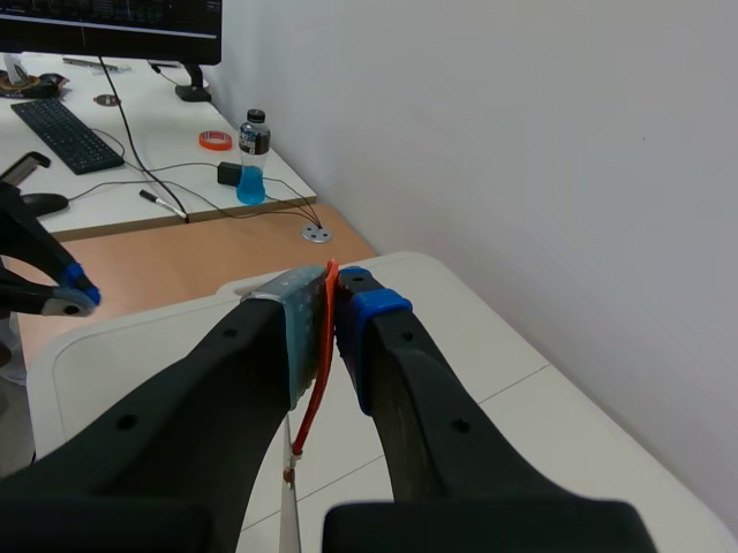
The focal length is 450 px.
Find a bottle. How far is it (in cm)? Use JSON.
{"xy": [255, 138], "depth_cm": 99.9}
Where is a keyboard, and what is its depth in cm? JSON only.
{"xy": [73, 141], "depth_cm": 110.6}
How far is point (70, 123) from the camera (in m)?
1.17
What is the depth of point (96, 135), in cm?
114.7
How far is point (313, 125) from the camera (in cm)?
116.3
